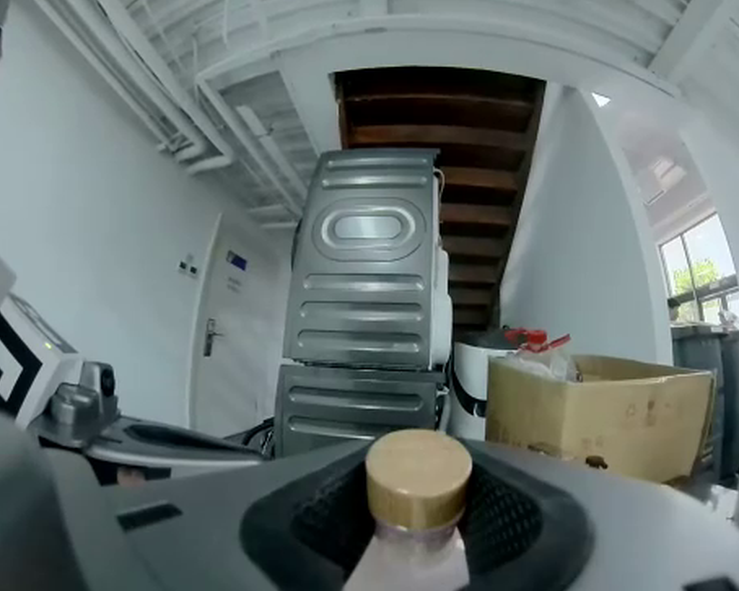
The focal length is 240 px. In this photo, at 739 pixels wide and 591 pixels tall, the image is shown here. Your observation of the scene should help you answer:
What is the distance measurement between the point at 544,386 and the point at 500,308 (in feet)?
6.288

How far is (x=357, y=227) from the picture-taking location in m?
0.841

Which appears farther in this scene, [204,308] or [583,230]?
[204,308]

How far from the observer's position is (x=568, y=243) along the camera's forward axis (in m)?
1.082

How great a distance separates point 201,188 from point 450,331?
2360 millimetres

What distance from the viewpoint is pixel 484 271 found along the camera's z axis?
2.028 m

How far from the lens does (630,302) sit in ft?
2.049

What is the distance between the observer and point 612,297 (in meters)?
0.727

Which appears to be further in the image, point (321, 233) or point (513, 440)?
point (321, 233)

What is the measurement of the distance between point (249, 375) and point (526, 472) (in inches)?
117.71

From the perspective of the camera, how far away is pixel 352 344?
739 millimetres

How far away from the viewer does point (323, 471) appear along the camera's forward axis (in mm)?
73

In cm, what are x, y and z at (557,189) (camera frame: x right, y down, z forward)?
(112.8, -69.4, 120.0)

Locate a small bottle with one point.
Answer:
(404, 578)

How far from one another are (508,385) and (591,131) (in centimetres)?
133.6

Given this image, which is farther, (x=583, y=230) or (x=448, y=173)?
(x=448, y=173)

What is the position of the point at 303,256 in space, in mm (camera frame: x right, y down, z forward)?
(-227, -134, 850)

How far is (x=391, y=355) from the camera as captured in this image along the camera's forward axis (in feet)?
2.320
